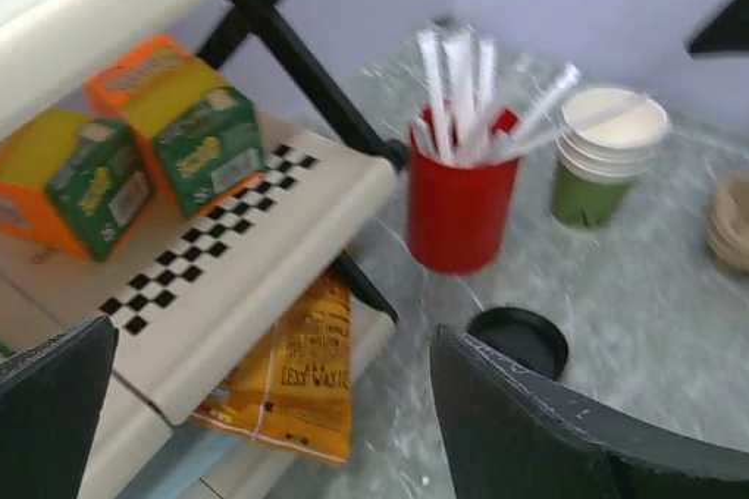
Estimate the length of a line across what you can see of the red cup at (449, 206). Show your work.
Actual size ≈ 9.8 cm
Opposite edges: (409, 198), (505, 219)
Size in pixels = √((505 - 409)² + (219 - 198)²) = 98 px
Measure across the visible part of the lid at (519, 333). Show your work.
Actual size ≈ 8.4 cm
Opposite edges: (484, 312), (566, 361)
Size in pixels = √((566 - 484)² + (361 - 312)²) = 96 px
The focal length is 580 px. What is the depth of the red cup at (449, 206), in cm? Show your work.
Depth = focal length × actual size / size in pixels = 580 × 9.8 / 98 = 58.0 cm
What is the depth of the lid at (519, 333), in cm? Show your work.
Depth = focal length × actual size / size in pixels = 580 × 8.4 / 96 = 50.8 cm
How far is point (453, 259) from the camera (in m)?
0.605
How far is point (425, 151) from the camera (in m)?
0.566
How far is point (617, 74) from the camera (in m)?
0.810
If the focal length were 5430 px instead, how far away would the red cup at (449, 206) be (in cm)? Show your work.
Depth = focal length × actual size / size in pixels = 5430 × 9.8 / 98 = 543.0 cm
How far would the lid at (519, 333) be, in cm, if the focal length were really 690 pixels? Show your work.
Depth = focal length × actual size / size in pixels = 690 × 8.4 / 96 = 60.4 cm
